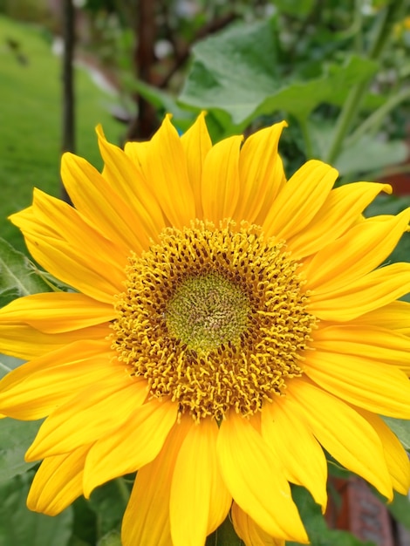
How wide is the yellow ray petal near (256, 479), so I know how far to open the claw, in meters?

0.025 m

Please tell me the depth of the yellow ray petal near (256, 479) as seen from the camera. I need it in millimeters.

400 mm

